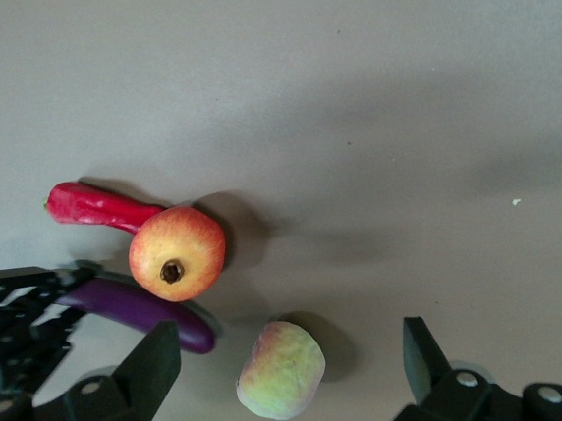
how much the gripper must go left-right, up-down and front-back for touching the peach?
Left 1.6 cm / down 10.6 cm / forward 13.3 cm
